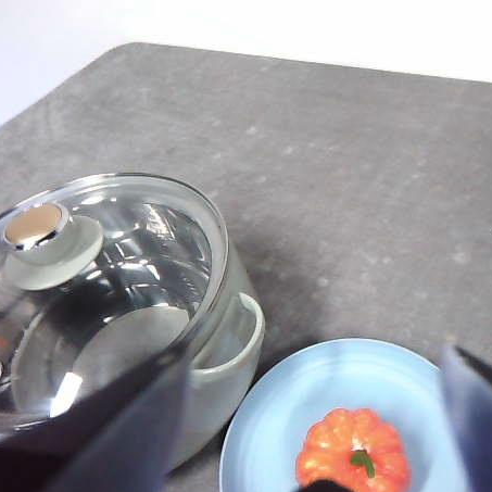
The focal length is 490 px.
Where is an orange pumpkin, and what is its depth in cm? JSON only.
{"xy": [354, 450], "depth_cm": 33.4}
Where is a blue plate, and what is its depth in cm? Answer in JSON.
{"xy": [349, 374], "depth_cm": 42.9}
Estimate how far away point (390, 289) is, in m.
0.490
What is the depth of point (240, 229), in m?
0.574
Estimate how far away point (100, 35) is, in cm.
99.3
